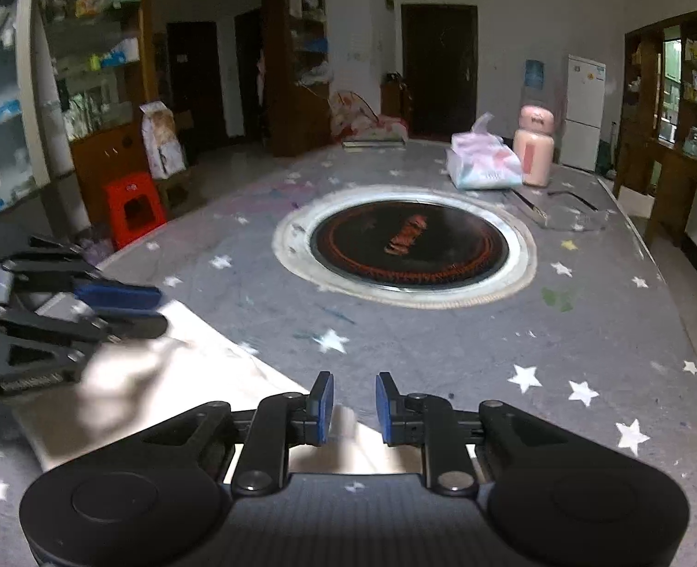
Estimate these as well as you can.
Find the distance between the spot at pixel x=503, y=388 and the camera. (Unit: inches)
8.1 in
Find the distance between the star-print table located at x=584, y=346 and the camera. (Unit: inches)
9.0 in
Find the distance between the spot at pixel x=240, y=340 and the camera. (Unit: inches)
10.2 in
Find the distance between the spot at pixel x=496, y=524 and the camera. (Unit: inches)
1.6 in
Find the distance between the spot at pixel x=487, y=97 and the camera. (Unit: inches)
152.3 in
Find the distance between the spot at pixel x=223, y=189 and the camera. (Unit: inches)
113.4 in
